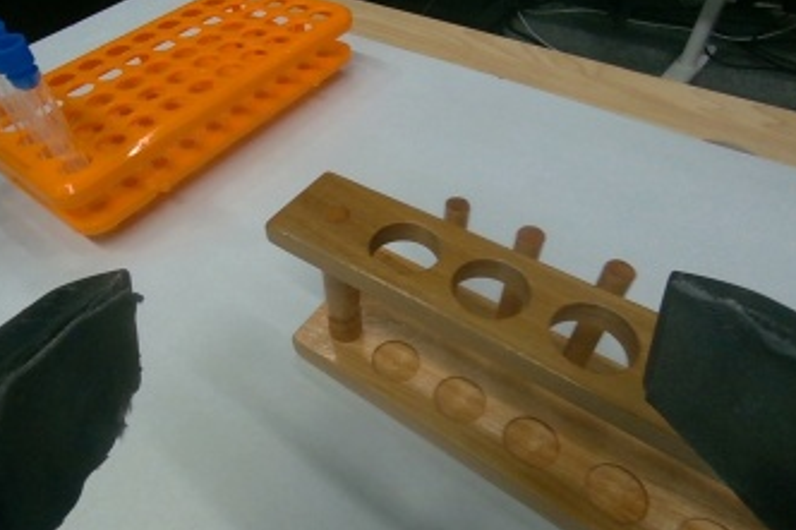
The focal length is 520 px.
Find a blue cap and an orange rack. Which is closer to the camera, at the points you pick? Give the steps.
Blue cap: pixel (8, 53), depth ≈ 22.0 cm
Orange rack: pixel (178, 87), depth ≈ 31.9 cm
Compare the depths: 22.0 < 31.9
Closer to the camera: blue cap
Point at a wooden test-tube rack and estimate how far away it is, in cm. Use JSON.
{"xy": [569, 447], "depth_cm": 18.9}
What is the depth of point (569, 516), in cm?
17.6
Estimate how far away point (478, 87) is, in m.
0.38
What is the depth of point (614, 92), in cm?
39.5
